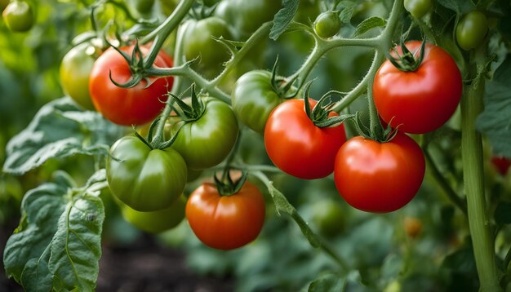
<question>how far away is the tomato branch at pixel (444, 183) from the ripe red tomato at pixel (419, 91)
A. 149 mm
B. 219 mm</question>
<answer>B.</answer>
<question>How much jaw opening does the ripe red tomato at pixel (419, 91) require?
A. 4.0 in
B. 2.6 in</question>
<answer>B.</answer>
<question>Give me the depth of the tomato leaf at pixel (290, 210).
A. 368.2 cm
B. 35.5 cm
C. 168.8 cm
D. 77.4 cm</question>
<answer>D.</answer>
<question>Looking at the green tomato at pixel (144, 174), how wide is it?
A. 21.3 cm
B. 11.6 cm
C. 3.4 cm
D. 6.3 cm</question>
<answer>D.</answer>
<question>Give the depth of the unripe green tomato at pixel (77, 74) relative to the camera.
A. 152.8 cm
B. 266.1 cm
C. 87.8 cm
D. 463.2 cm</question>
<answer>C.</answer>
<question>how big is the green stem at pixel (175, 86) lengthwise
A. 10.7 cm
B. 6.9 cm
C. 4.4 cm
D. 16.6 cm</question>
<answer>A.</answer>
